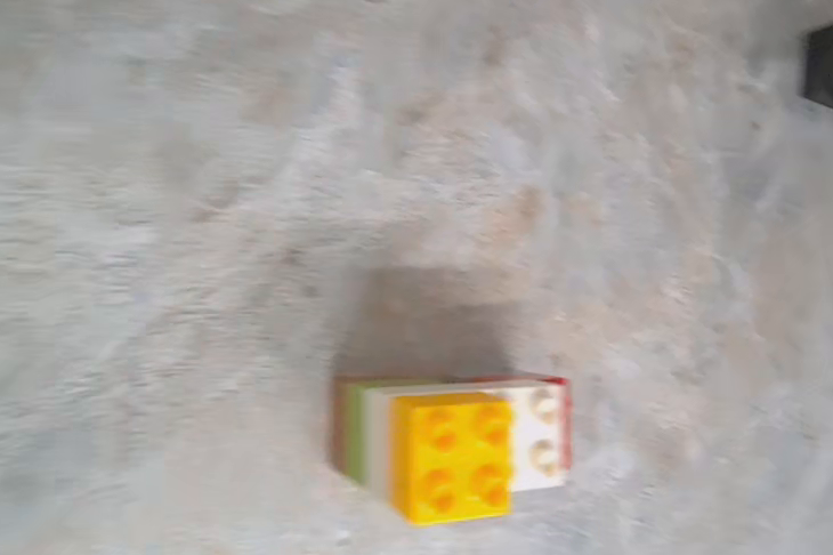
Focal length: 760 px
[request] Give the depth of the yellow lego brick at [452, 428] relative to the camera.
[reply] approximately 9.2in
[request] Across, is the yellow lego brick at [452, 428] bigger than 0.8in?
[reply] yes
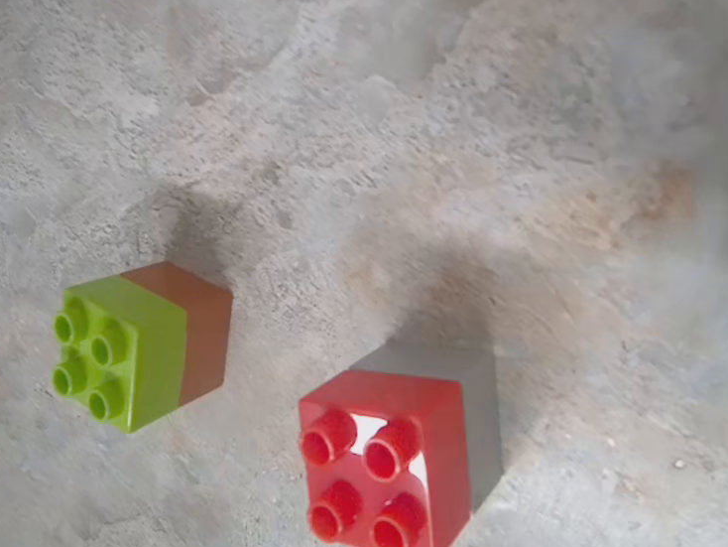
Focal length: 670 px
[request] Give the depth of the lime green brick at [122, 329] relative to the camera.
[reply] approximately 7.3in
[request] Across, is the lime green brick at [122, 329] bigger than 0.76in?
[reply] yes
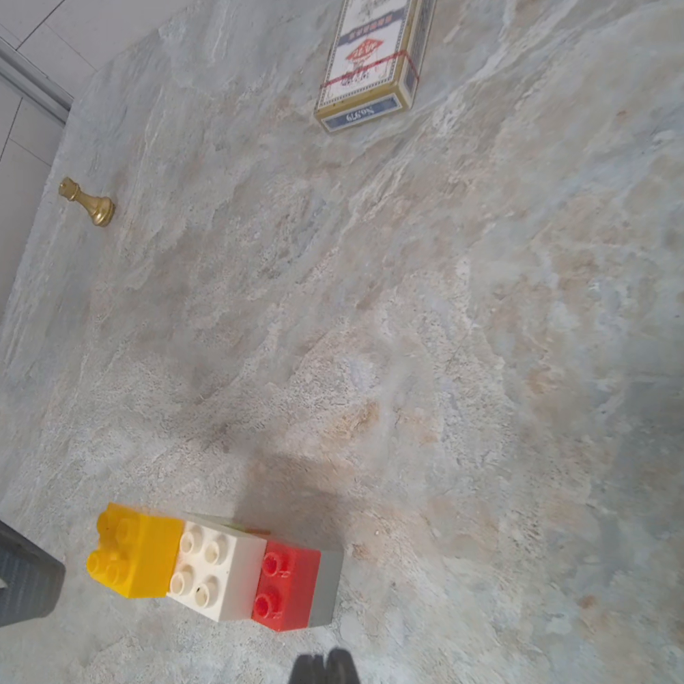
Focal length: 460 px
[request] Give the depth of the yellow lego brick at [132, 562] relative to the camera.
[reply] approximately 7.9in
